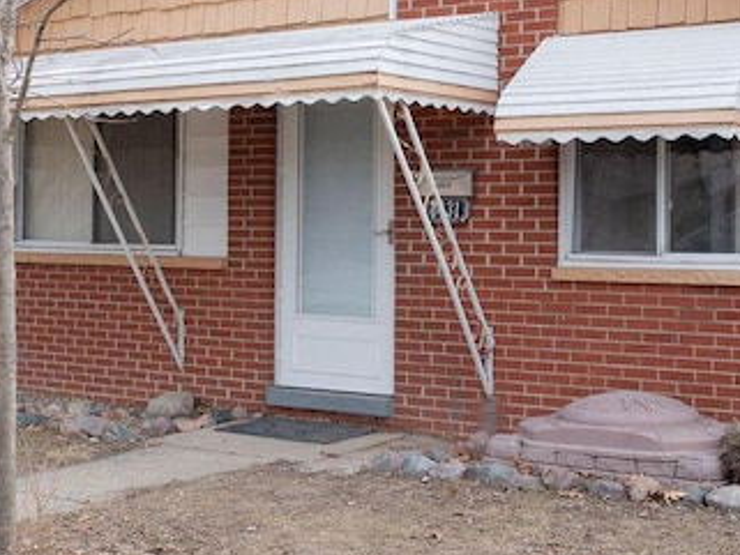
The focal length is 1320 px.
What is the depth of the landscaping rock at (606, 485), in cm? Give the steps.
Edge pixels: (585, 484), (627, 490)
Actual size ≈ 22.3 cm
Size in the image = √((627 − 585)² + (490 − 484)²) = 42 px
Distance from the camera = focal length × actual size / size in the image = 1320 × 22.3 / 42 = 700.9 cm
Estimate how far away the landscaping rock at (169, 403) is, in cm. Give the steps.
Edge pixels: (146, 406), (195, 404)
Actual size ≈ 36.6 cm
Size in the image = √((195 − 146)² + (406 − 404)²) = 49 px
Distance from the camera = focal length × actual size / size in the image = 1320 × 36.6 / 49 = 986.0 cm
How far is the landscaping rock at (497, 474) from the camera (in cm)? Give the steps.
Edge pixels: (467, 467), (522, 481)
Actual size ≈ 31.7 cm
Size in the image = √((522 − 467)² + (481 − 467)²) = 57 px
Distance from the camera = focal length × actual size / size in the image = 1320 × 31.7 / 57 = 734.1 cm
